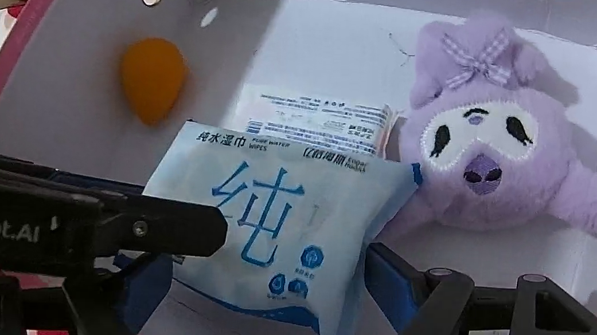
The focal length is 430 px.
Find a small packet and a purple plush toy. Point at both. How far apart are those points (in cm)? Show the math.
Small packet: pixel (301, 210), depth ≈ 14.1 cm
Purple plush toy: pixel (490, 140), depth ≈ 14.6 cm
Gap across the image ≈ 7.7 cm
Depth gap = 14.6 - 14.1 = 0.5 cm
Distance = √(gap across the image² + depth gap²) = √(7.7² + 0.5²) = 7.7 cm
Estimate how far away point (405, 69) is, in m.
0.213
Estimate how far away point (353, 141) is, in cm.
18.8
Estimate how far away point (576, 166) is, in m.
0.127
